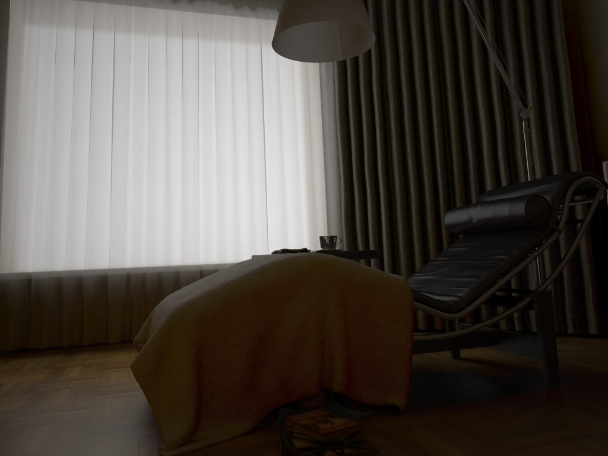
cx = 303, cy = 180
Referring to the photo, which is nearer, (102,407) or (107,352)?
(102,407)

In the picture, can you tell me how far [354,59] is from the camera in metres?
3.71

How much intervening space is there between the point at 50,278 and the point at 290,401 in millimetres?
2085

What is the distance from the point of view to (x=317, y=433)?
1276 mm

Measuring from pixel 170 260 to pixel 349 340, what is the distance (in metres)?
1.92

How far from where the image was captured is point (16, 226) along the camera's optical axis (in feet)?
10.0

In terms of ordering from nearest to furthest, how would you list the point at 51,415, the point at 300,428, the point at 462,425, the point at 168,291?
the point at 300,428 < the point at 462,425 < the point at 51,415 < the point at 168,291

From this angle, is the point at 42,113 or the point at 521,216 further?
the point at 42,113

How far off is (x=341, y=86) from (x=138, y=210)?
161 cm

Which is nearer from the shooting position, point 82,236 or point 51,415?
point 51,415

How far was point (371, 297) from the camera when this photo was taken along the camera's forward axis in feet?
5.62

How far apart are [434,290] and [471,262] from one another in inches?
7.8

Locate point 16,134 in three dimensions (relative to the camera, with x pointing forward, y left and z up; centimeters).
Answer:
(317, 174, 28)

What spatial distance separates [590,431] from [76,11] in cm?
345

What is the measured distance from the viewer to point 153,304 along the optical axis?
324cm

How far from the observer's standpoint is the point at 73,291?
313 centimetres

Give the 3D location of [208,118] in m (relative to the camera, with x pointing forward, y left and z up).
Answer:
(3.53, 0.64, 0.42)

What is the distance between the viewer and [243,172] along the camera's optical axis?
3.57 m

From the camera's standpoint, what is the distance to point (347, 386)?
5.21 ft

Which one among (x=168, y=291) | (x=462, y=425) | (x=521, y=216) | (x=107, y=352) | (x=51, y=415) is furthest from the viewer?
(x=168, y=291)

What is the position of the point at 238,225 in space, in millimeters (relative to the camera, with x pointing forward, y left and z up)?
(3465, 433, -294)

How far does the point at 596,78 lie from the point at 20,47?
138 inches

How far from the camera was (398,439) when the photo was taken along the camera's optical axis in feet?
4.66
